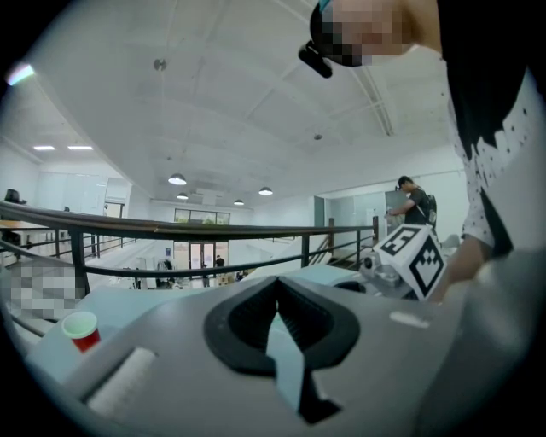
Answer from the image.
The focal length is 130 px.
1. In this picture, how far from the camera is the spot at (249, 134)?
3.65 m.
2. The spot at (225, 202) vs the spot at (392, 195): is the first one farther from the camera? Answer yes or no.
Yes.
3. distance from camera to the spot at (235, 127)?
3.31 m.
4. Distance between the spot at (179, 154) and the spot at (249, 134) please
2.92 m.
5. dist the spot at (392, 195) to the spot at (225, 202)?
8.28 m.
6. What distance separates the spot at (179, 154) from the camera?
4.04 m.
